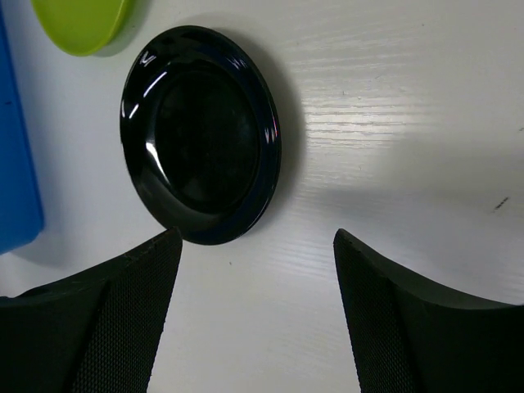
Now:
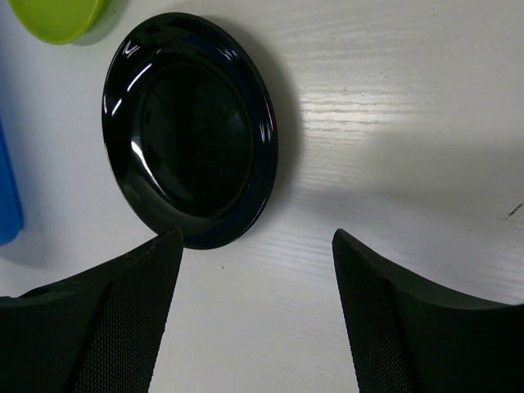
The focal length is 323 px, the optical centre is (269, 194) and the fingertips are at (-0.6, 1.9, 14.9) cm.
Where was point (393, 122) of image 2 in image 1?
[387, 123]
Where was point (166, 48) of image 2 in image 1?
[180, 58]
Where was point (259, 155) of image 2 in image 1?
[263, 156]
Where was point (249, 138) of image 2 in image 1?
[254, 141]
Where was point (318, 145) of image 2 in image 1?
[318, 145]
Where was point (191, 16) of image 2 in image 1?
[203, 29]
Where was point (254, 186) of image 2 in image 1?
[259, 184]
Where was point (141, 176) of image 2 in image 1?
[154, 175]
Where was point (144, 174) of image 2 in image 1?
[157, 174]
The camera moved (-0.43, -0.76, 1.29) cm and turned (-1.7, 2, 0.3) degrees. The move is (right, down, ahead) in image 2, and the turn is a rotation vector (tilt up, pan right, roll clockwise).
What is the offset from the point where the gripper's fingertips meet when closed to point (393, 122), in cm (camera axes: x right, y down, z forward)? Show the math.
Match in image 1: (387, 123)
Lens distortion: small
Without the rotation = (387, 123) rotated by (1.7, -2, -0.3) degrees = (375, 113)
Parallax in x = 375 - 393 = -18 px
Pixels from centre = 375 - 269 = 106 px
Depth = (focal length * move right - pixels from centre * move ahead) / parallax = (323 * (-0.43) - 106 * 1.29) / (-18) = (-138.89 - 136.74) / (-18) = -275.63 / (-18) = 15.3 cm
Right of the camera = (x - centre x) * depth / focal length = (393 - 269) * 15.3 / 323 = 5.9 cm
Down from the camera = (y - centre y) * depth / focal length = (122 - 194) * 15.3 / 323 = -3.4 cm
Offset = (right, down, depth) - fingertips = (5.9, -3.4, 15.3) - (-0.6, 1.9, 14.9) = (6.5, -5.3, 0.4) cm
Between the fingers? no
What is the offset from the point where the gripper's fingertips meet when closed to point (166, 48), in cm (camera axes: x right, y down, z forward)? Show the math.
Match in image 1: (180, 58)
Lens distortion: small
Without the rotation = (180, 58) rotated by (1.7, -2, -0.3) degrees = (166, 46)
Parallax in y = 46 - 48 = -2 px, too small to triangulate
Depth by eye ~ 19.9 cm
Right of the camera = (x - centre x) * depth / focal length = (166 - 269) * 19.9 / 323 = -6.3 cm
Down from the camera = (y - centre y) * depth / focal length = (48 - 194) * 19.9 / 323 = -9.0 cm
Offset = (right, down, depth) - fingertips = (-6.3, -9.0, 19.9) - (-0.6, 1.9, 14.9) = (-5.7, -10.9, 5.0) cm
Between the fingers? no
